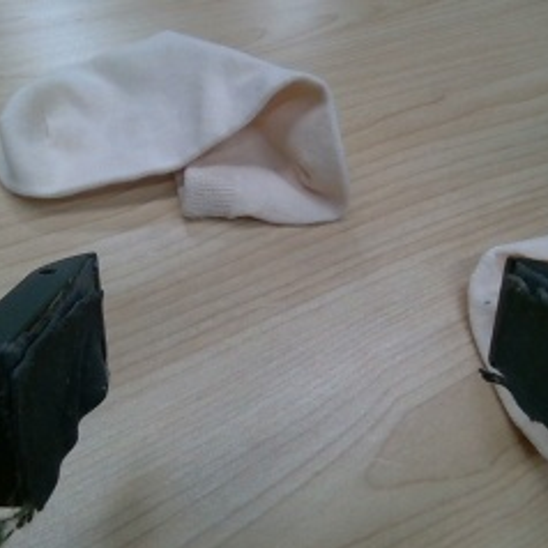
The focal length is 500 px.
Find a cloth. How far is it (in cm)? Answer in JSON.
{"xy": [176, 107], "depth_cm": 19.5}
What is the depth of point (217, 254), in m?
0.171
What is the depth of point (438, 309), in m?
0.163
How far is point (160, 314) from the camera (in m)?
0.154
